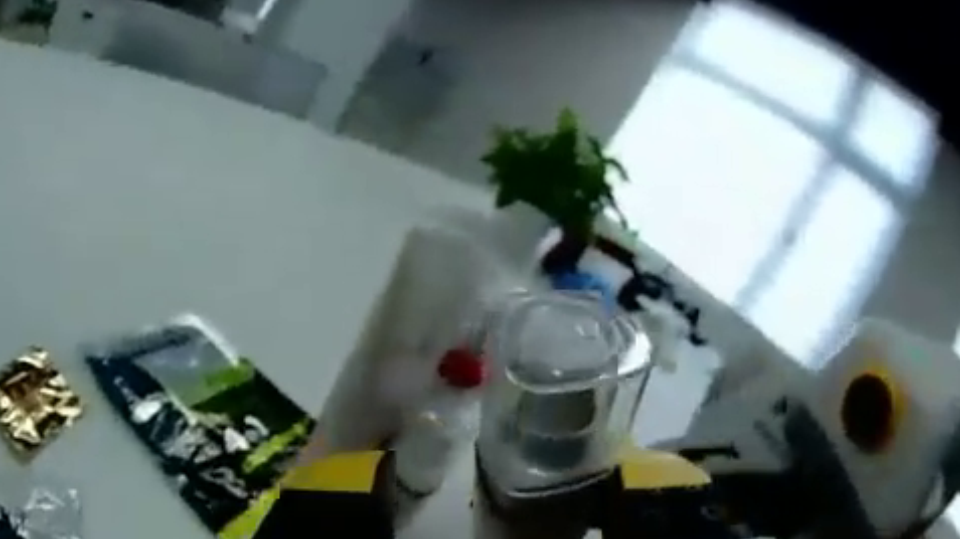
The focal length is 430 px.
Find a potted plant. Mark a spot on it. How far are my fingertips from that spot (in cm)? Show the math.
Where the fingertips would meet: at (475, 435), depth ≈ 12.4 cm
Potted plant: at (554, 171), depth ≈ 97.2 cm
Forward = object depth - fingertip depth = 97.2 - 12.4 = 84.8 cm
Right of the fingertips ≈ 16.7 cm
Down from the fingertips ≈ -27.9 cm
Straight-line distance = √(forward² + right² + down²) = √(84.8² + 16.7² + (-27.9)²) = 90.8 cm
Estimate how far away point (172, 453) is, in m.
0.175
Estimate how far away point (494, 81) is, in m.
2.720
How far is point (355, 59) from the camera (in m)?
2.521
